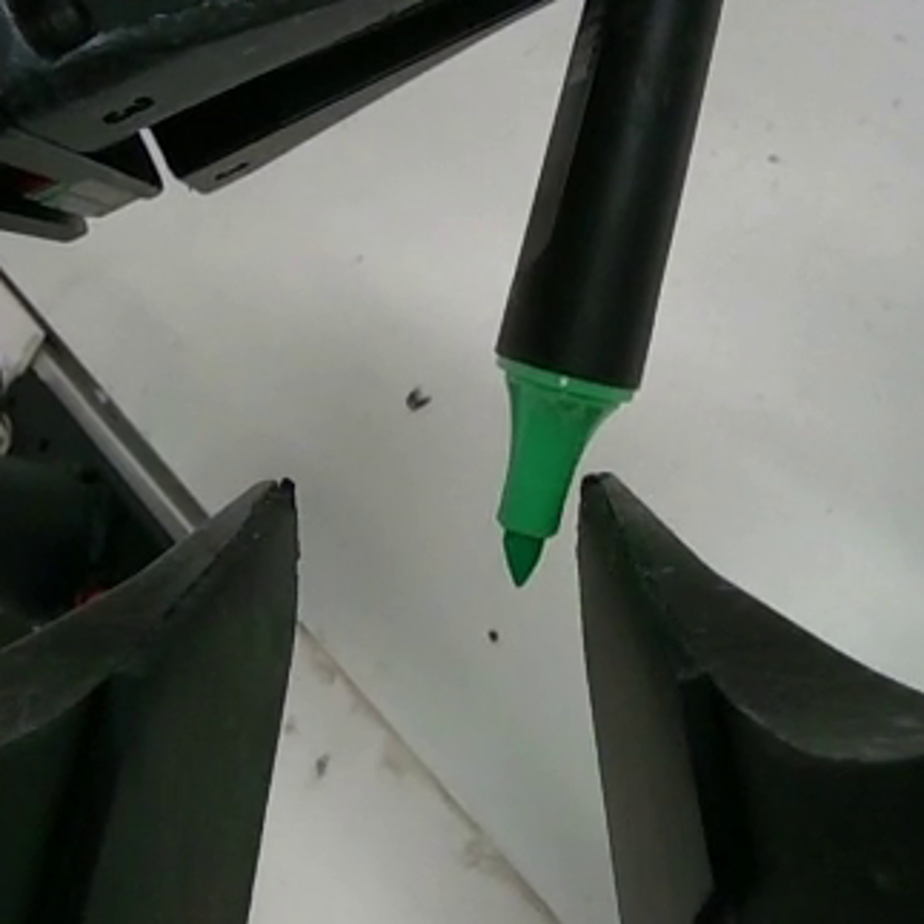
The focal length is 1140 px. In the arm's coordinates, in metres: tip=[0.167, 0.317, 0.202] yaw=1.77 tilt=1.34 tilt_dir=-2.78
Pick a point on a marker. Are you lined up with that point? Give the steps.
Marker: pixel (616, 167)
Spot straight below the gripper: (874, 661)
Gap right in the picture ≈ 0.038 m (measured parallel to the ground, though from here the point appears left of the landing spot)
Gap up in the picture ≈ 0.028 m
Picture right, in the arm's axes = (cos(yaw), sin(yaw)) = (cos(1.77), sin(1.77)) = (-0.198, 0.980)
Picture up, in the arm's axes = (-sin(yaw), cos(yaw)) = (-0.980, -0.198)
Move = gap right × picture right + gap up × picture up = 0.038 × (-0.198, 0.980) + 0.028 × (-0.980, -0.198) = (-0.035, 0.032) m
Target = tip + move = (0.167, 0.317) + (-0.035, 0.032) = (0.132, 0.349) m
Distance to move = √((-0.035)² + 0.032²) = 0.047 m
Lined up (within 0.02 m)? 0.047 ≥ 0.02, so no
